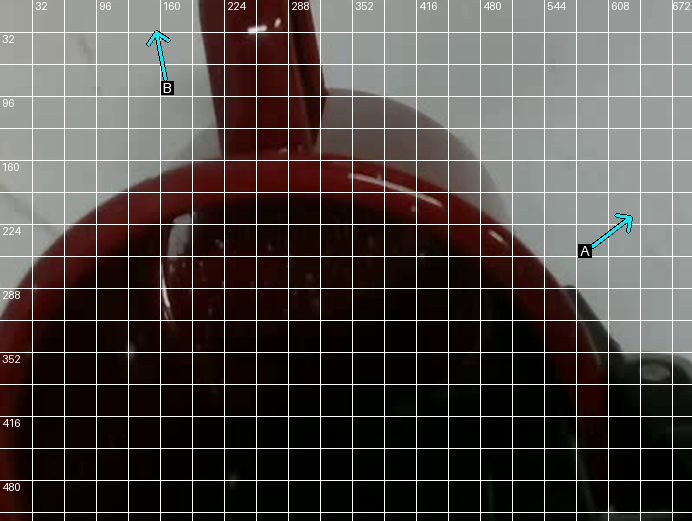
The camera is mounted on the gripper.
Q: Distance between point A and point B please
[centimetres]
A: ~14 cm
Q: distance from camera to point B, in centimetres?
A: ~30 cm
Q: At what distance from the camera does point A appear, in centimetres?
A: ~26 cm
